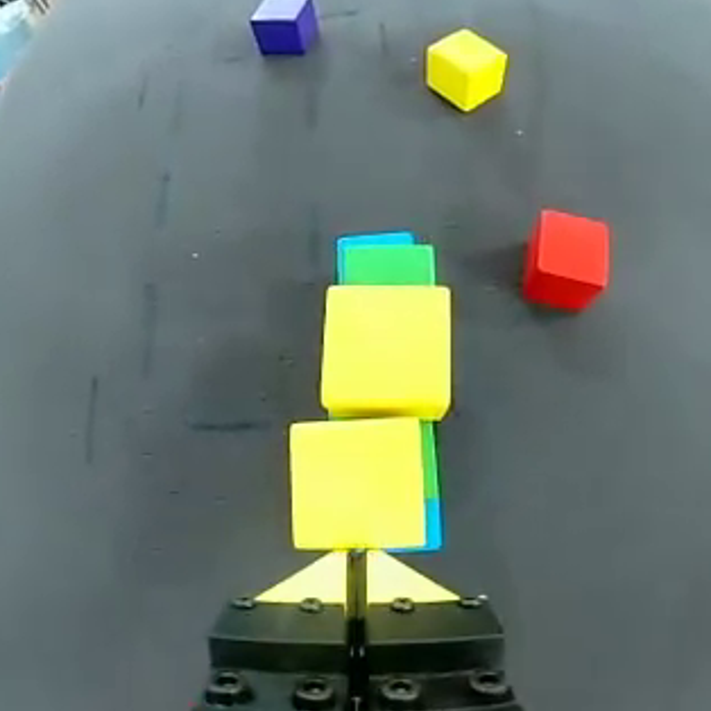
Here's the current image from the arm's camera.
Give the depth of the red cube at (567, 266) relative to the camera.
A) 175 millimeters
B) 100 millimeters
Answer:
A
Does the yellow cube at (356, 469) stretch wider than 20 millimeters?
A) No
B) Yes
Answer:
B
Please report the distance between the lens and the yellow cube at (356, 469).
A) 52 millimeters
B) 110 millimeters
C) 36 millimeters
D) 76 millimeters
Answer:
B
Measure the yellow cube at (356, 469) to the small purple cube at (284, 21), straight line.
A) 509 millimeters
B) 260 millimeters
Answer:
B
